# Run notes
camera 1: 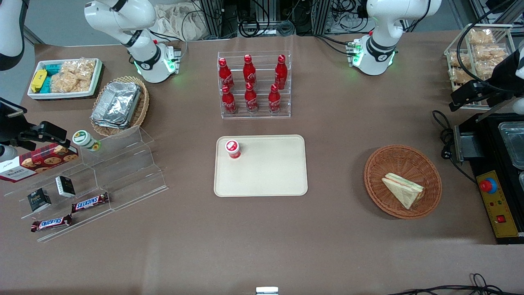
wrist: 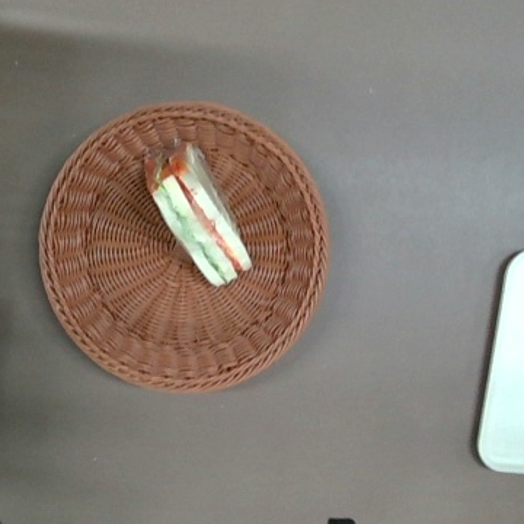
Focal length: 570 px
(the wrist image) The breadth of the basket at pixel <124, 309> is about 29.6 centimeters.
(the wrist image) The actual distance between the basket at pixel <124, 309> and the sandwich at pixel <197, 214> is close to 15.2 centimeters.
